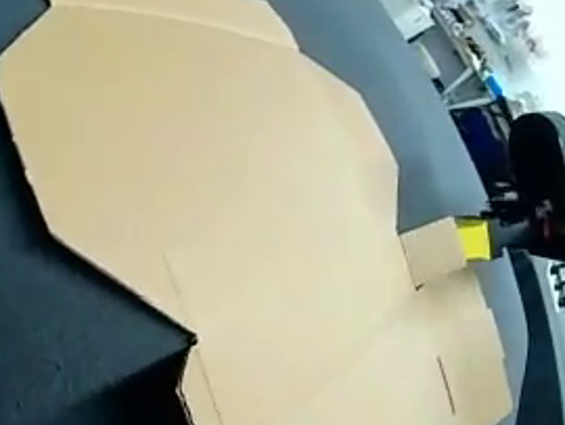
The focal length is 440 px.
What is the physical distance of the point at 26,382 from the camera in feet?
0.280

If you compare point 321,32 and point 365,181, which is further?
point 321,32

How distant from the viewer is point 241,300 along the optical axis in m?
0.150

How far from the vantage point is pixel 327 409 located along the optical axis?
0.165m

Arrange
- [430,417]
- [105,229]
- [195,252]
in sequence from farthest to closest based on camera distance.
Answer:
[430,417]
[195,252]
[105,229]

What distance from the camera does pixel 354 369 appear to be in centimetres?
19.0

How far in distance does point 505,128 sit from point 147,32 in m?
4.342

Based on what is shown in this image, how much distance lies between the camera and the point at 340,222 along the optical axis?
0.744 feet

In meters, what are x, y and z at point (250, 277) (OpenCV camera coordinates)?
(-0.012, 0.023, 0.158)

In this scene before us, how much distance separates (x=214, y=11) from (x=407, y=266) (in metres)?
0.190

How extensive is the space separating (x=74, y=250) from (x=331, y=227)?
137mm

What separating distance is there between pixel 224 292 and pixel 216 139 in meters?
0.065

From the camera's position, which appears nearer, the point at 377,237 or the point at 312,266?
the point at 312,266

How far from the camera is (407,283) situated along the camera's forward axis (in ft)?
0.883

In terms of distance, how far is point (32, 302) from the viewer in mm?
95

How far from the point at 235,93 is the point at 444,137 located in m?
0.438

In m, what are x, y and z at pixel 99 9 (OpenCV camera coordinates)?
(-0.068, -0.088, 0.160)

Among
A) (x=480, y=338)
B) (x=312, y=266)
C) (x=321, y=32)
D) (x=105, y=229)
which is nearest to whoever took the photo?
(x=105, y=229)

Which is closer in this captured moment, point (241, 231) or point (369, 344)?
point (241, 231)

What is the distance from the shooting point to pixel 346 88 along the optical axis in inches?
12.38

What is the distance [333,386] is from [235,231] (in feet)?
0.250

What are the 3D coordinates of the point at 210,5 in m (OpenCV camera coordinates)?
(-0.033, -0.119, 0.230)

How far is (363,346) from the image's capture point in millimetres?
202
